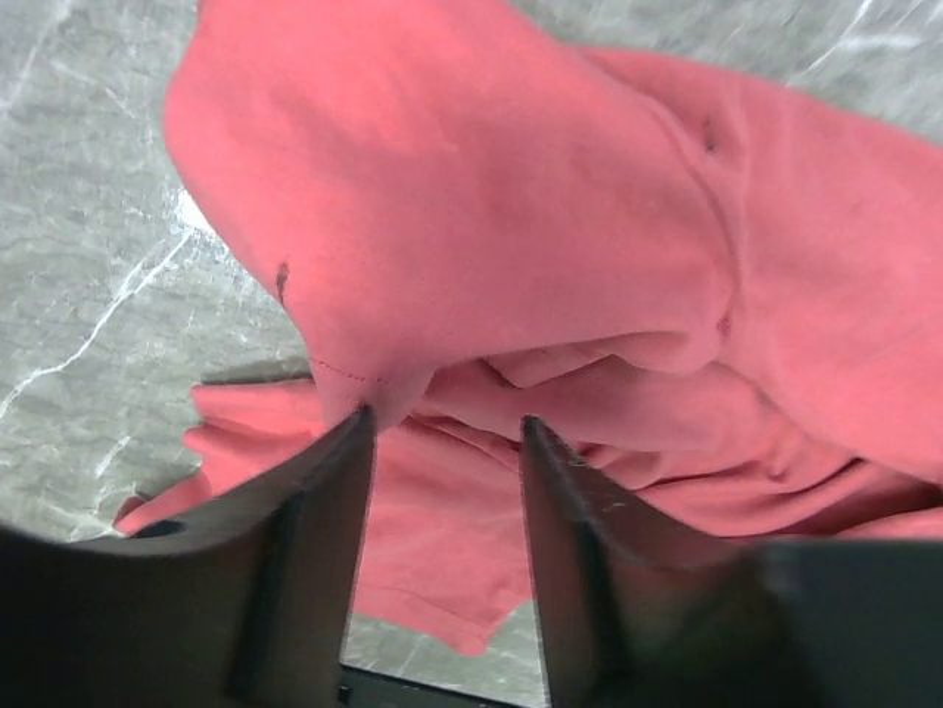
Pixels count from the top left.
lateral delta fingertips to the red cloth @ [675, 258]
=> 71 mm to the right
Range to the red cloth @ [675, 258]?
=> 183 mm
